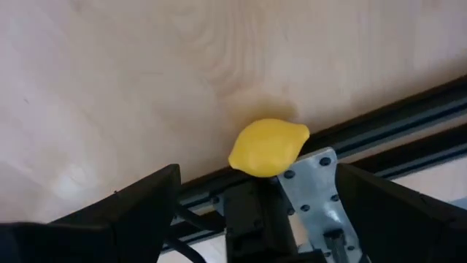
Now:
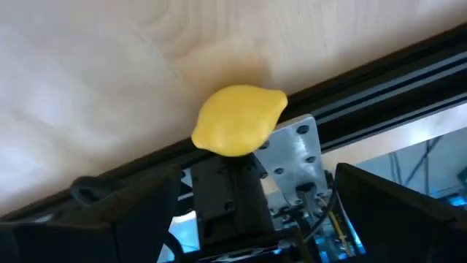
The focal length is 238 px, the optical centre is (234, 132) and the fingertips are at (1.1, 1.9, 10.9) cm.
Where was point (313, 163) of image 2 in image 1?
[338, 202]
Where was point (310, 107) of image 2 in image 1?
[331, 142]
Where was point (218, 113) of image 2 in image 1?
[251, 138]
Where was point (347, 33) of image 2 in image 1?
[357, 82]
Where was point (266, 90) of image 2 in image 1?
[291, 123]
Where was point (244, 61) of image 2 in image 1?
[275, 101]
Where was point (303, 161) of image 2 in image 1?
[327, 199]
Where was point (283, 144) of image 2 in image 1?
[307, 176]
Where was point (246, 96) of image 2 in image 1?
[275, 126]
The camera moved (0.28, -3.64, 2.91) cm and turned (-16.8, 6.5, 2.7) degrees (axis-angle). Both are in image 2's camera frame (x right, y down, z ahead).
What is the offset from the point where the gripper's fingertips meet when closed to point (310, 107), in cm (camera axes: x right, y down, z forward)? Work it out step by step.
Same point in image 1: (331, 142)
Lens distortion: small
With the camera's turn undone = (331, 142) rotated by (16.8, -6.5, -2.7) degrees = (302, 68)
Disparity in y = 68 - 107 = -39 px
Pixels from centre = 68 - 132 = -64 px
Depth = (focal length × move down - pixels from centre × move ahead) / disparity = (238 × (-3.64) - (-64) × 2.91) / (-39) = (-866.32 - (-186.24)) / (-39) = -680.08 / (-39) = 17.4 cm
Right of the camera = (x - centre x) × depth / focal length = (310 - 234) × 17.4 / 238 = 5.6 cm
Down from the camera = (y - centre y) × depth / focal length = (107 - 132) × 17.4 / 238 = -1.8 cm
From the fingertips = (right, down, depth) - fingertips = (5.6, -1.8, 17.4) - (1.1, 1.9, 10.9) = (4.5, -3.7, 6.5) cm
Would the fingertips close on that exact spot? no
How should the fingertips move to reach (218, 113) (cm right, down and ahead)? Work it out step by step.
Same point in image 1: (251, 138)
Lens distortion: small
With the camera's turn undone = (251, 138) rotated by (16.8, -6.5, -2.7) degrees = (222, 66)
Disparity in y = 66 - 113 = -47 px
Pixels from centre = 66 - 132 = -66 px
Depth = (focal length × move down - pixels from centre × move ahead) / disparity = (238 × (-3.64) - (-66) × 2.91) / (-47) = (-866.32 - (-192.06)) / (-47) = -674.26 / (-47) = 14.3 cm
Right of the camera = (x - centre x) × depth / focal length = (218 - 234) × 14.3 / 238 = -1.0 cm
Down from the camera = (y - centre y) × depth / focal length = (113 - 132) × 14.3 / 238 = -1.1 cm
From the fingertips = (right, down, depth) - fingertips = (-1.0, -1.1, 14.3) - (1.1, 1.9, 10.9) = (-2.1, -3.0, 3.4) cm
Would the fingertips close on that exact spot? no
